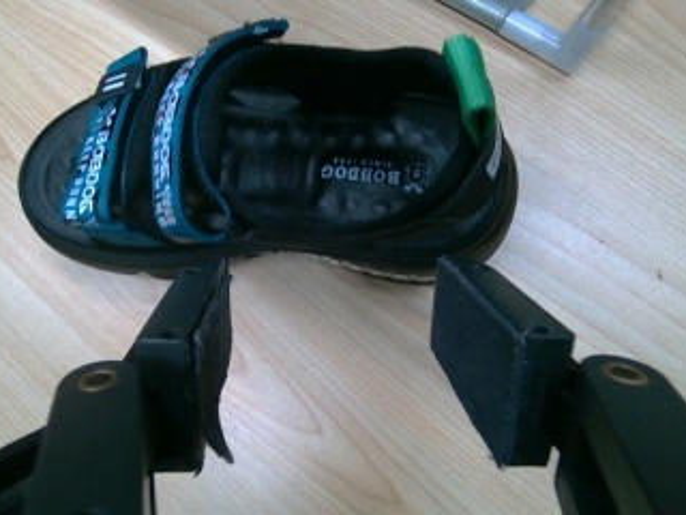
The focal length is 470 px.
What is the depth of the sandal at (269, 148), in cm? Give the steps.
Physical size ≈ 18.0 cm
Edges: (33, 144), (511, 153)
Size in pixels = √((511 − 33)² + (153 − 144)²) = 478 px
Distance = focal length × physical size / size in pixels = 470 × 18.0 / 478 = 17.7 cm
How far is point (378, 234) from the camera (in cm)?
13.0
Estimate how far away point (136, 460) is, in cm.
5.2
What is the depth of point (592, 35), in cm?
19.0
